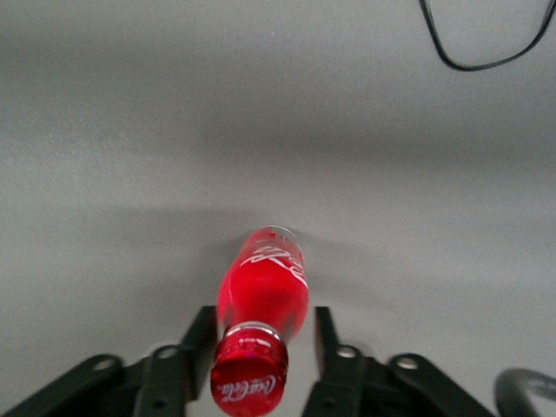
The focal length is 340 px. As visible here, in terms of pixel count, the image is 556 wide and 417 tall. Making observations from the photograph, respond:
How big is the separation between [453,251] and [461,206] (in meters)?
0.040

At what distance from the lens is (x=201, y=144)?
0.286m

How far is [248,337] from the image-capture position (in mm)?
118

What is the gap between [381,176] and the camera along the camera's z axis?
28.8 centimetres

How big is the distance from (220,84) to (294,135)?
0.246 ft

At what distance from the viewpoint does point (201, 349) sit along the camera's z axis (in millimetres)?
126

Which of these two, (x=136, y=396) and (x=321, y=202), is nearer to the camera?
(x=136, y=396)

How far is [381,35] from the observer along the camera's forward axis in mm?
276

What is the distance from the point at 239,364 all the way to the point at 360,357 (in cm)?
4.0

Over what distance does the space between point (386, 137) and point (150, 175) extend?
0.205 m

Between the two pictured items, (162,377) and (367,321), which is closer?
(162,377)

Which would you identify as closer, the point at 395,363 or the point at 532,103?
the point at 395,363

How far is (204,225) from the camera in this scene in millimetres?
293

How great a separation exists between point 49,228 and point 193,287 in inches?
5.43

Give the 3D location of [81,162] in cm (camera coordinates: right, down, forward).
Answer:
(-17.4, -4.0, 28.8)

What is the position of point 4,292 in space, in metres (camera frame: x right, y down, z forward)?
(-0.251, 0.075, 0.300)

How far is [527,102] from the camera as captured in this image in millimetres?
281

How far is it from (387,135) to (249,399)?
236 mm

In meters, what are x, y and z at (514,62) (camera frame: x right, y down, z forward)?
(0.195, -0.123, 0.277)

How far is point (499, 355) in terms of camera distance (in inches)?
11.90

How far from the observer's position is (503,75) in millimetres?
278
